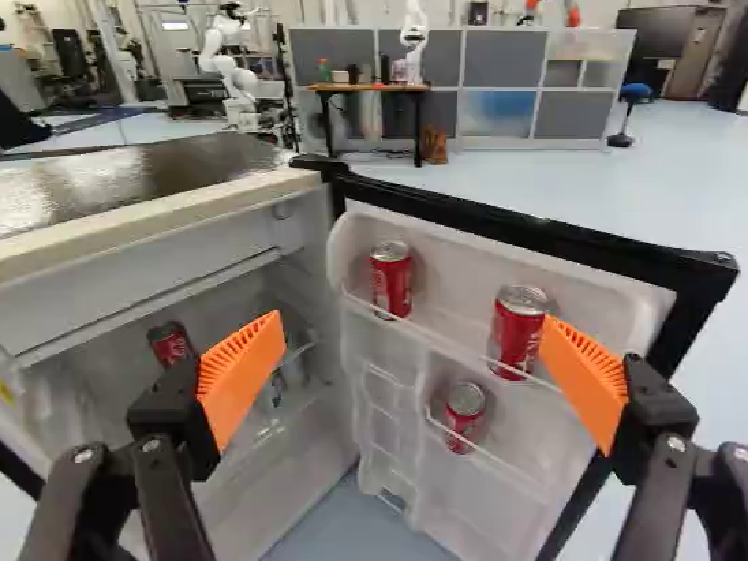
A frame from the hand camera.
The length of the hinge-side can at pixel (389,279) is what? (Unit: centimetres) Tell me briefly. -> Approximately 9.5 centimetres.
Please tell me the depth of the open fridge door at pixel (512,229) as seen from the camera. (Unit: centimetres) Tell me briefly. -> It's 35.6 centimetres away.
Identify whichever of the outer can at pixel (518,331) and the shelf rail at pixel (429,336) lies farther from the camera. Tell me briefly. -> The more distant is the shelf rail.
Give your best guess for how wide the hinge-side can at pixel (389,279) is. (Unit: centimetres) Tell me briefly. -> About 5.2 centimetres.
